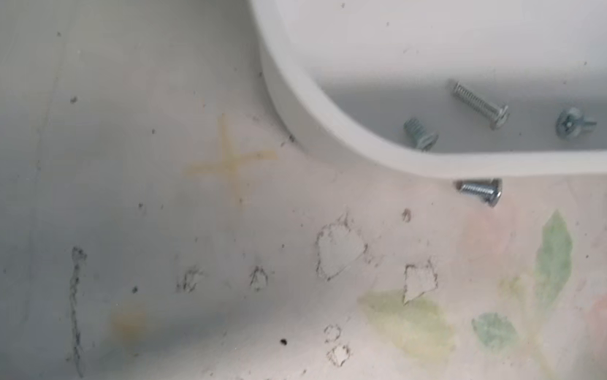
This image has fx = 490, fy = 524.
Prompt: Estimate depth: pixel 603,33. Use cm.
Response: 21.6 centimeters

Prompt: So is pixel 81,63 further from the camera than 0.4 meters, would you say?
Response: No

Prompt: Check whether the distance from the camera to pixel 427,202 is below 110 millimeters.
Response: No

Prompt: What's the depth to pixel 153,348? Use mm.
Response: 172 millimeters

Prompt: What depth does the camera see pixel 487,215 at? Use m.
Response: 0.200 meters

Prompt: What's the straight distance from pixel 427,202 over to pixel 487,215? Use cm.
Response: 2.8 centimeters

